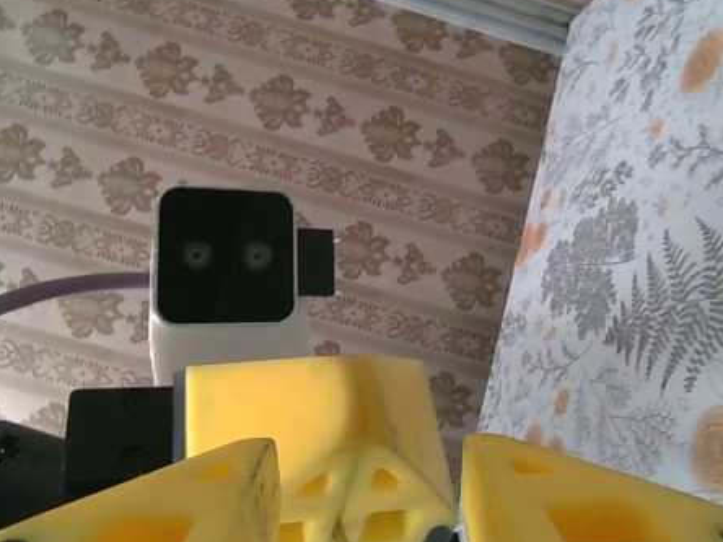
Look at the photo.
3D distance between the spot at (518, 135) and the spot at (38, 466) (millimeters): 658
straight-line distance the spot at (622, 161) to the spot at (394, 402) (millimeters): 419
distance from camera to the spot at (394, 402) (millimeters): 112
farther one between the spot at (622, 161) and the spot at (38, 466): spot at (622, 161)
